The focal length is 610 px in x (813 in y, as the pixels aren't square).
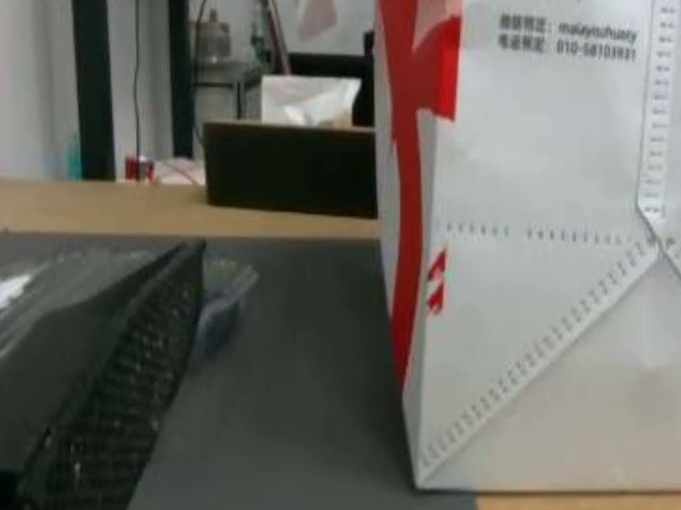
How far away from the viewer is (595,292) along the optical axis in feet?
0.793

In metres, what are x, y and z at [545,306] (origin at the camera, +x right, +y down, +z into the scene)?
(0.086, 0.016, 0.246)

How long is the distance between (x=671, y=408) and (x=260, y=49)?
8.466 ft

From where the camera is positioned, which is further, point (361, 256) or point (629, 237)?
point (361, 256)

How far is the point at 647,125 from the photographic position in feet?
0.743

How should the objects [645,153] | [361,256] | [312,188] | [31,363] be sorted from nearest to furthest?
1. [31,363]
2. [645,153]
3. [361,256]
4. [312,188]

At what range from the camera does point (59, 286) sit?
1.404ft

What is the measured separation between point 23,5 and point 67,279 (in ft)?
2.057

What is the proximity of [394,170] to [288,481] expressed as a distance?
0.132m

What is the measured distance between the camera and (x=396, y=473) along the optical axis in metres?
0.290

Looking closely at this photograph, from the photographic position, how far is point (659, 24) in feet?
0.721

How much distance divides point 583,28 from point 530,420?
12.6 cm

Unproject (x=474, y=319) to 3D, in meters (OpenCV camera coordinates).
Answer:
(0.057, 0.021, 0.252)

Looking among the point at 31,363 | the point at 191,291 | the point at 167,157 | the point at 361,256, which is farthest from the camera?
the point at 167,157

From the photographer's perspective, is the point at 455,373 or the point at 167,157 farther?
the point at 167,157

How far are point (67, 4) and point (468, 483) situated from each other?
997 mm

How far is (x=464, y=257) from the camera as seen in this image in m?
0.246

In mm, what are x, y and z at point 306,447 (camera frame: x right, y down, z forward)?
(-16, 73, 313)

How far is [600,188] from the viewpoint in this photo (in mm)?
233

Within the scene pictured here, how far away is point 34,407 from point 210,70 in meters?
1.790

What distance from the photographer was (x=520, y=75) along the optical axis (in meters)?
0.229

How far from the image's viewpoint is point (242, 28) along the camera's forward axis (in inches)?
105.00
